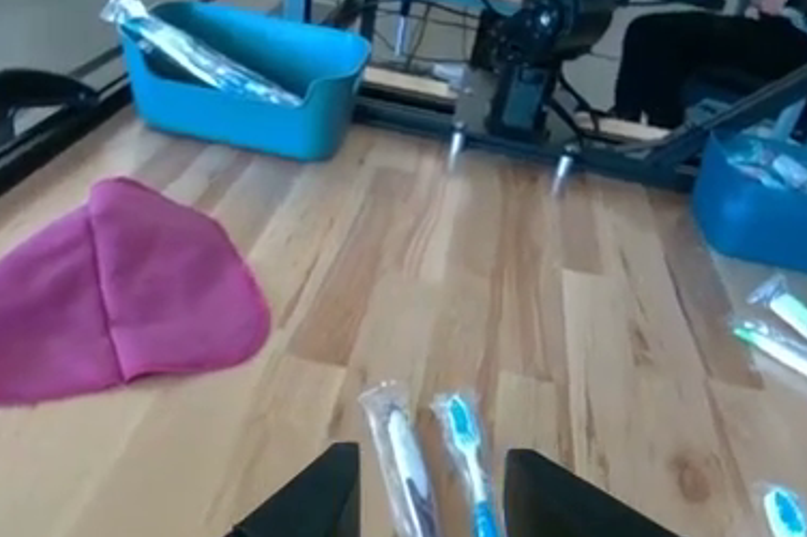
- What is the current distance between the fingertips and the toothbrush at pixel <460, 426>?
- I'd put it at 257 mm.
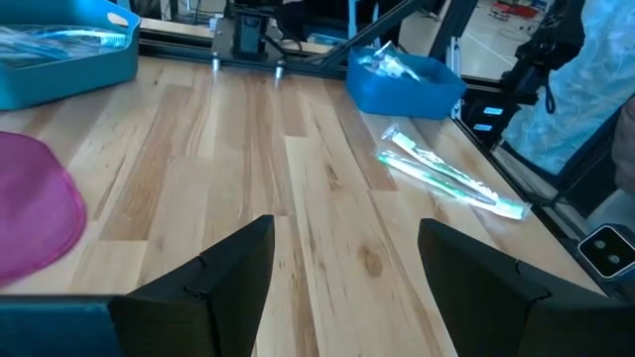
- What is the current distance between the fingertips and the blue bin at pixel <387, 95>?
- I'd put it at 442 mm.
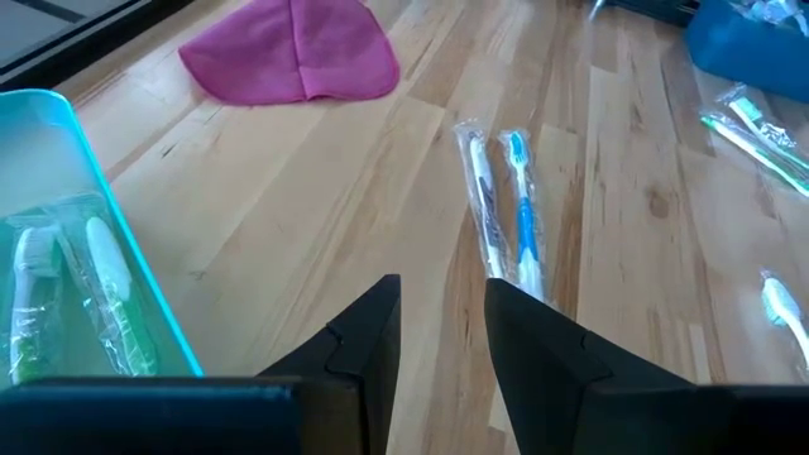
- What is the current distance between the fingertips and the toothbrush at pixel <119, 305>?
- I'd put it at 183 mm.
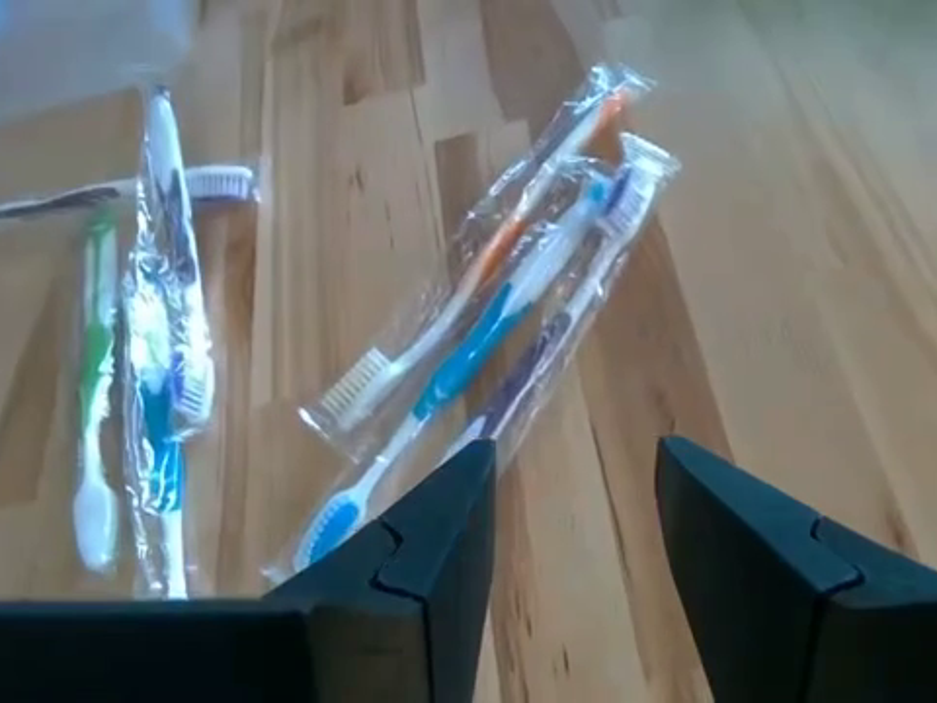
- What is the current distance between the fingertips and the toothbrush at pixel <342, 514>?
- I'd put it at 138 mm.
